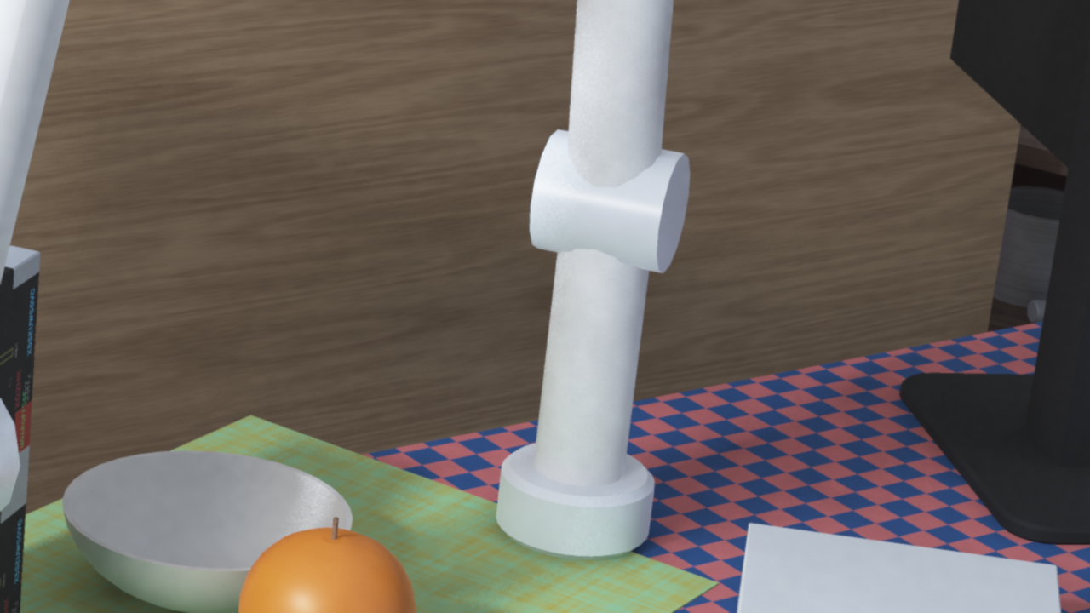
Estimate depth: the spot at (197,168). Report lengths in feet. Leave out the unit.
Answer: 6.9
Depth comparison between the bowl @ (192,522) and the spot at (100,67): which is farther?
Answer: spot at (100,67)
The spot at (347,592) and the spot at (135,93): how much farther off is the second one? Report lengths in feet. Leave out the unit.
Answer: 1.8
